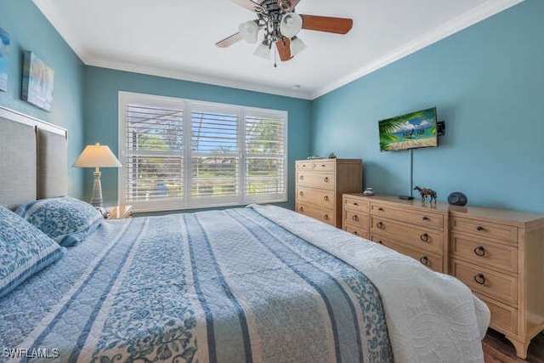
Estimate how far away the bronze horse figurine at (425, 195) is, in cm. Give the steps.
Endpoints: (413, 189), (436, 193)
Real span ≈ 23.9 cm
Apparent span = sqrt((436 - 413)^2 + (193 - 189)^2) = 23 px
Focal length ≈ 230 px
Depth = focal length * real span / apparent span = 230 * 23.9 / 23 = 239.0 cm
